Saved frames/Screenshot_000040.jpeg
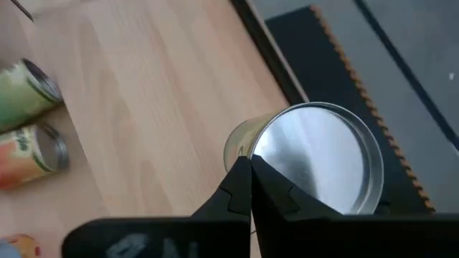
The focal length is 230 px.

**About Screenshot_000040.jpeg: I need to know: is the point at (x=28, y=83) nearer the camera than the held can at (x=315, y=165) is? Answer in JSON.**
{"value": false}

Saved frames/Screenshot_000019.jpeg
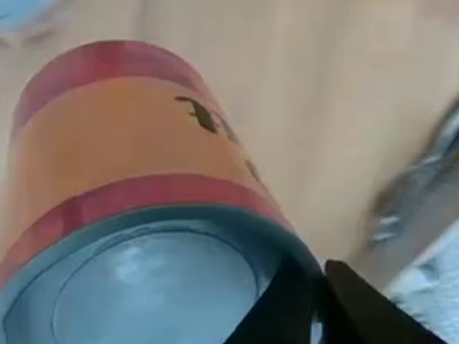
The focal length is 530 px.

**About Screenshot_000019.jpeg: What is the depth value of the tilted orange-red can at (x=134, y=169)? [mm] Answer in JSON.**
{"value_mm": 100}

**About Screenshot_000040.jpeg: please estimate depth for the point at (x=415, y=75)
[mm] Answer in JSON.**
{"value_mm": 1313}

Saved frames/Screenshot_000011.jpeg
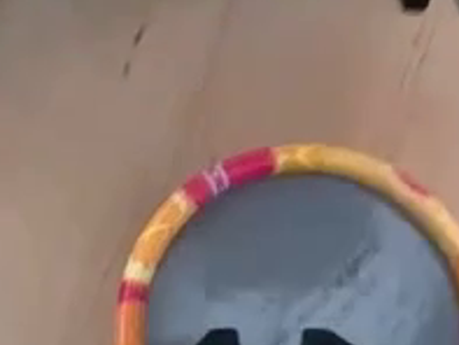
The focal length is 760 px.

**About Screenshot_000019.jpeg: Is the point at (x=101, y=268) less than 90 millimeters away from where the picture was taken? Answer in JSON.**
{"value": false}

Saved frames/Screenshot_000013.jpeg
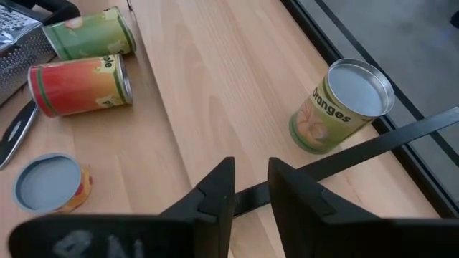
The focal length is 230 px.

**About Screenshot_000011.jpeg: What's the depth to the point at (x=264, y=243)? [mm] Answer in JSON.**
{"value_mm": 147}

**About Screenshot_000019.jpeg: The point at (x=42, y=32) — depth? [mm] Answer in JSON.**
{"value_mm": 249}

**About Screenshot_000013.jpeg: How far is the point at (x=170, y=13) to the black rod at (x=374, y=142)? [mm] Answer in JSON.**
{"value_mm": 344}

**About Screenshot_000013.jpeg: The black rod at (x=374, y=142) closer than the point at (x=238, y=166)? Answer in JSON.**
{"value": true}

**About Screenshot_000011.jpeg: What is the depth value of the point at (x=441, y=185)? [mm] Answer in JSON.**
{"value_mm": 164}

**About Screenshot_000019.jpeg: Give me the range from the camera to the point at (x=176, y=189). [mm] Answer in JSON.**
{"value_mm": 96}

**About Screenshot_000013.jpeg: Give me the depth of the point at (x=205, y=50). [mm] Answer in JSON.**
{"value_mm": 343}

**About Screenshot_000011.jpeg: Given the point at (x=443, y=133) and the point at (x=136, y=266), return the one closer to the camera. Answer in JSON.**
{"value": "point at (x=136, y=266)"}

